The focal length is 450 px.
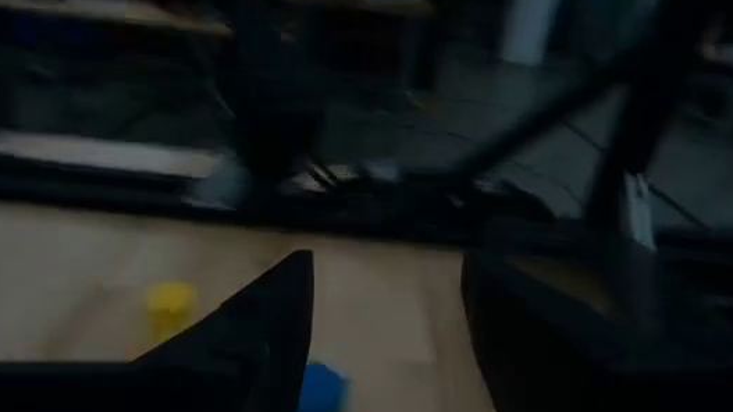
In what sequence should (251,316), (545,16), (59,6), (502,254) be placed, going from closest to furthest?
(251,316) → (502,254) → (59,6) → (545,16)

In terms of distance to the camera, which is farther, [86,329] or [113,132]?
[113,132]

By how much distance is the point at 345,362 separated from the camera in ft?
1.100

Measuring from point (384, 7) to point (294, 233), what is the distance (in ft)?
6.762

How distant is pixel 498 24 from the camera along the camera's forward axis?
438.7 cm

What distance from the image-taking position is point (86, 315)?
0.342 metres

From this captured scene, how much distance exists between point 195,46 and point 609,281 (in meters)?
3.186

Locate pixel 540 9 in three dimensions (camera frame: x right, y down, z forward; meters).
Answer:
(1.640, -1.861, 4.256)

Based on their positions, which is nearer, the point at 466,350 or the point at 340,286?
the point at 466,350

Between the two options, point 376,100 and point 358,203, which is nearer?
point 358,203

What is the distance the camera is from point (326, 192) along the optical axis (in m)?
0.529

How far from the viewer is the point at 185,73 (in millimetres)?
3107

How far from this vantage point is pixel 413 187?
0.537 m

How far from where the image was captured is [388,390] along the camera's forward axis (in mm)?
317

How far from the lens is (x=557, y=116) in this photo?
17.28 inches

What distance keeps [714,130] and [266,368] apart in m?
4.734

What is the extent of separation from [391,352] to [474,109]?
358.2 centimetres

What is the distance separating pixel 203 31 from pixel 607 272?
97.09 inches

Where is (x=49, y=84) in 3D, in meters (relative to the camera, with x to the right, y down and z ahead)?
(-2.122, -0.814, 2.898)

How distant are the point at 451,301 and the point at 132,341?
26.5 centimetres

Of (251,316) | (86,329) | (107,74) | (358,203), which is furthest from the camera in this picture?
(107,74)

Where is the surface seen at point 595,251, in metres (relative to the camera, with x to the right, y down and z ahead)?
(0.206, 0.041, 0.413)

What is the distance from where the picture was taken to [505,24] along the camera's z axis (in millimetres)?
4370
